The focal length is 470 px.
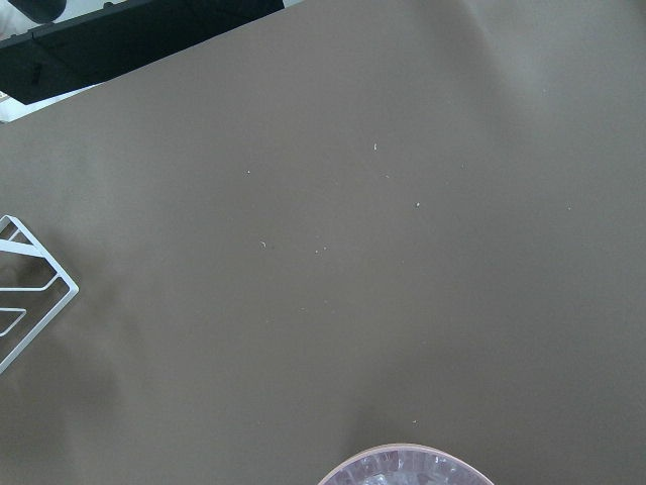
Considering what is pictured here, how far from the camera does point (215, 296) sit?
524 millimetres

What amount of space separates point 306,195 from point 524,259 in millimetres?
241

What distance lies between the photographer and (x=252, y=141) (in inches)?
21.43

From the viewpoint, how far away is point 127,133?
0.57 m

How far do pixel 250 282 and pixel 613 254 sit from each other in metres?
0.38

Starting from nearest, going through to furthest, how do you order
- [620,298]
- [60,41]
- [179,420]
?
1. [620,298]
2. [179,420]
3. [60,41]

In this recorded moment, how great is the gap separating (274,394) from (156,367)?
5.35 inches

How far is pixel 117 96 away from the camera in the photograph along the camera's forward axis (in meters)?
0.58

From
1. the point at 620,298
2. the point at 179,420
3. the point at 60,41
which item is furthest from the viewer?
the point at 60,41

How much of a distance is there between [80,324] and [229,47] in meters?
0.37

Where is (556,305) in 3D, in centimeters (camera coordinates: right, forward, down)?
(23.7, 47.7, 6.1)

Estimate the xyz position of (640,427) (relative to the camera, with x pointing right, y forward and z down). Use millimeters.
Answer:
(307, 452, 177)

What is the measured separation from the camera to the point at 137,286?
53.8 centimetres

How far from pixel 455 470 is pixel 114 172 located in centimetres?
48.6

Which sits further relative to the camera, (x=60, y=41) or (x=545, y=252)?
(x=60, y=41)

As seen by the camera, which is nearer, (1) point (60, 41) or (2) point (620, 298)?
(2) point (620, 298)

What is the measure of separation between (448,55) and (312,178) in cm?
20.7

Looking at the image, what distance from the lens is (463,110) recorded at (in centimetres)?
51.7

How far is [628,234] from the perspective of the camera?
477 millimetres

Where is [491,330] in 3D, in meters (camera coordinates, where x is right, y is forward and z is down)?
(0.172, 0.482, 0.088)

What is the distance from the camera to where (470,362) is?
48.0 centimetres

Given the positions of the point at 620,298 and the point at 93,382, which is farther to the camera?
the point at 93,382

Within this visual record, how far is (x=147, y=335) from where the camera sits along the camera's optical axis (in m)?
0.53
